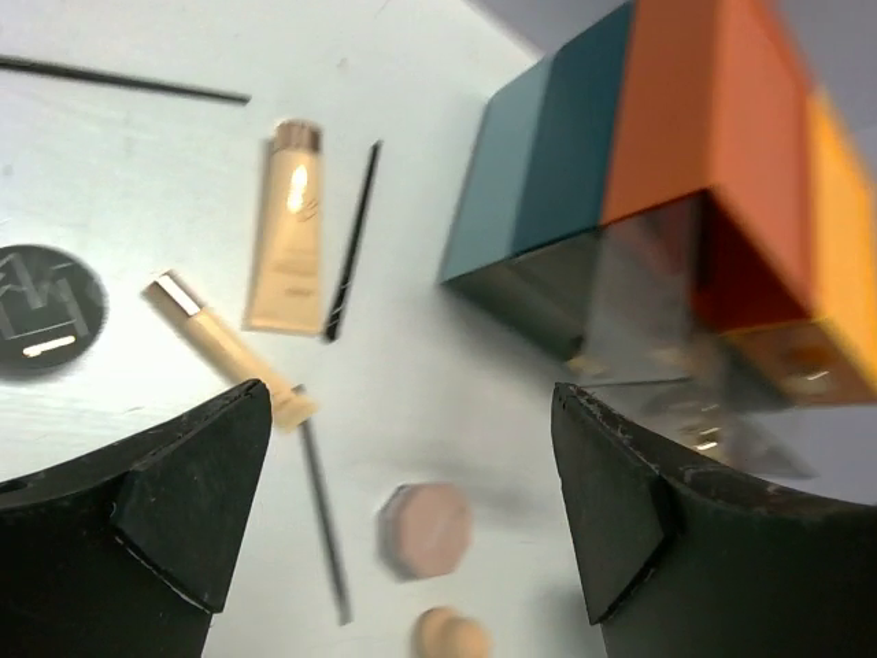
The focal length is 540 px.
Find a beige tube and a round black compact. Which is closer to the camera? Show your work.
Beige tube: pixel (169, 294), depth ≈ 31.3 cm
Round black compact: pixel (52, 309), depth ≈ 26.5 cm
Depths: 26.5 < 31.3
Closer to the camera: round black compact
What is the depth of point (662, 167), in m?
0.320
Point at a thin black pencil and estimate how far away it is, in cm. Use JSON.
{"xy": [211, 95], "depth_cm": 36.6}
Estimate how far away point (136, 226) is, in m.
0.322
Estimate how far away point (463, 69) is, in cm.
53.7
